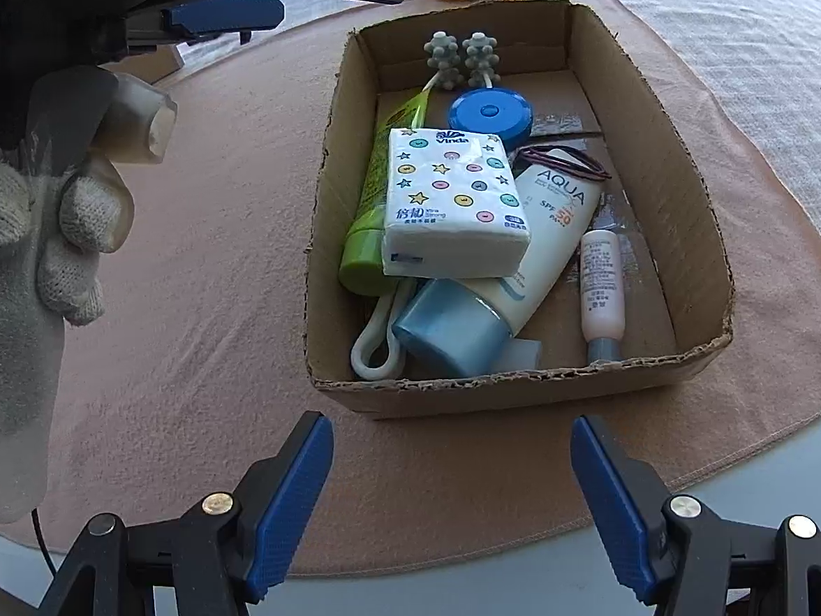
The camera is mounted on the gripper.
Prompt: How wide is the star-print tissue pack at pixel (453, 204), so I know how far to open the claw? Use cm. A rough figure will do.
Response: 5 centimeters

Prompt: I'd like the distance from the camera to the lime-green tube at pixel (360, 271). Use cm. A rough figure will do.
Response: 19 centimeters

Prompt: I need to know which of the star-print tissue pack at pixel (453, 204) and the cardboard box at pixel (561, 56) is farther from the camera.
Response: the cardboard box

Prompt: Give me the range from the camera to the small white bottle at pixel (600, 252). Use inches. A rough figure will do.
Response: 8 inches

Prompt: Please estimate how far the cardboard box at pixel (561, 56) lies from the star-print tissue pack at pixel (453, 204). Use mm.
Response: 215 millimeters

